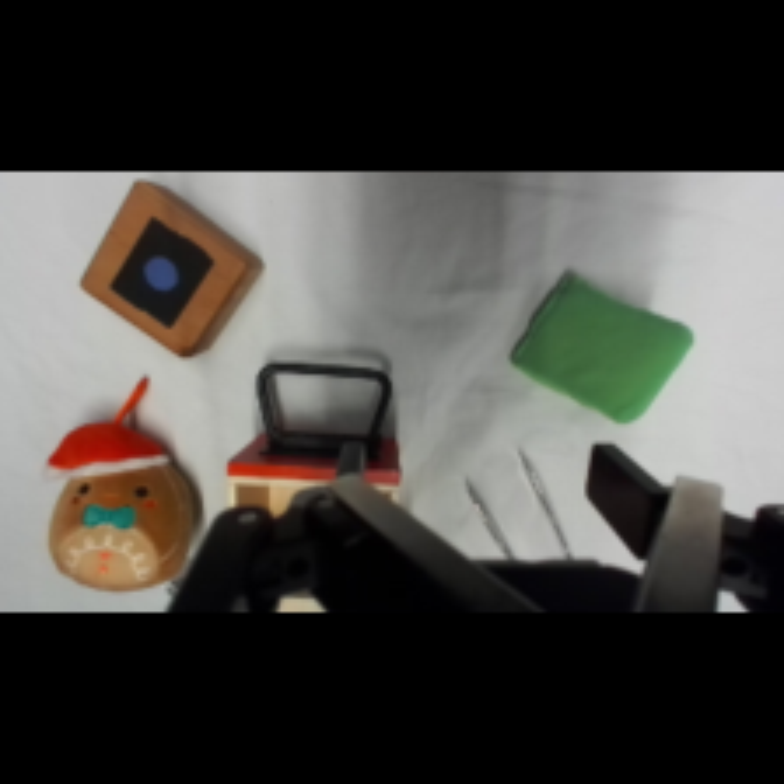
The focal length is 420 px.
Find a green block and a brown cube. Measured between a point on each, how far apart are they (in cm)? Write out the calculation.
Green block: pixel (614, 358), depth ≈ 31.3 cm
Brown cube: pixel (162, 264), depth ≈ 30.4 cm
Difference across the image ≈ 33.5 cm
Depth difference = 31.3 − 30.4 = 0.9 cm
Total distance = √(difference across the image² + depth difference²) = √(33.5² + 0.9²) = 33.5 cm
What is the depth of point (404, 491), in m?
0.395
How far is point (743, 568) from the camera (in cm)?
10.2
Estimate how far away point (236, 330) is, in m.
0.355
